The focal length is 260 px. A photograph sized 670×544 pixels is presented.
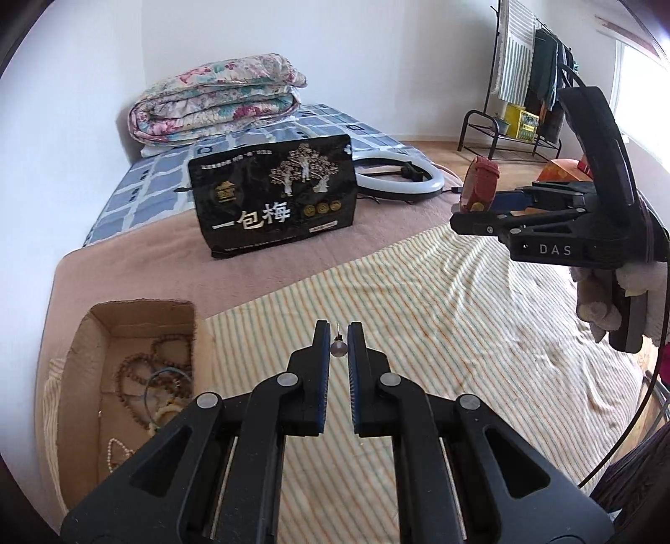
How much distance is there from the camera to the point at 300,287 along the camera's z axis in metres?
0.32

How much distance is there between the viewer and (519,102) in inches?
54.14

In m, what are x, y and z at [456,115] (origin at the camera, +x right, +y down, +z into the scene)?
(1.033, -1.276, 1.781)

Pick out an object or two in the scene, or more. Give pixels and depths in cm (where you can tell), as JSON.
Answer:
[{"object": "striped cloth", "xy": [440, 314], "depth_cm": 29.6}, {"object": "bead necklace", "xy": [138, 377]}, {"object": "red watch", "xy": [482, 186], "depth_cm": 16.3}, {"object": "small pearl earring", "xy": [338, 348], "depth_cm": 11.8}, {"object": "cardboard box", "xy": [138, 312], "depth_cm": 22.0}]

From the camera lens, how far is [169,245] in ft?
1.23

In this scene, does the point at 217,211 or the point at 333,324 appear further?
the point at 217,211

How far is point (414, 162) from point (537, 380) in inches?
21.81

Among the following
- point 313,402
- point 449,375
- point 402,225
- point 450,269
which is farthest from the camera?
point 402,225

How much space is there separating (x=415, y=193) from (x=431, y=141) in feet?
5.94

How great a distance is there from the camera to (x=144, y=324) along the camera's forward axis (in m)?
0.23

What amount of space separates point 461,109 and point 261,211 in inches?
87.99

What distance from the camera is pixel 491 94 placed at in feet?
4.53

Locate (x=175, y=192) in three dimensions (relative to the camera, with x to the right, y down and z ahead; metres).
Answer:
(-0.392, -0.174, 0.526)

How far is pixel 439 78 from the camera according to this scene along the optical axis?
4.896 feet

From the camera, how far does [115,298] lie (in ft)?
0.94

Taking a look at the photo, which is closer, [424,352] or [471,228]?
[471,228]

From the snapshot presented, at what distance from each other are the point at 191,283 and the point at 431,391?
1.083 feet

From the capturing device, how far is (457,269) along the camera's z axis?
35.2cm
